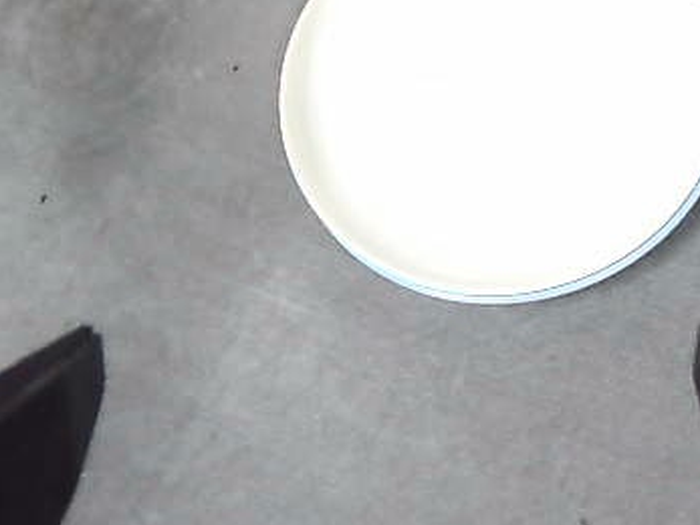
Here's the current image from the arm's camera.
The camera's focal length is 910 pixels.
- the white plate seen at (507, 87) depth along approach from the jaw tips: 31.9 centimeters.
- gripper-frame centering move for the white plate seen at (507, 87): Right 5.3 centimeters, then down 6.8 centimeters.
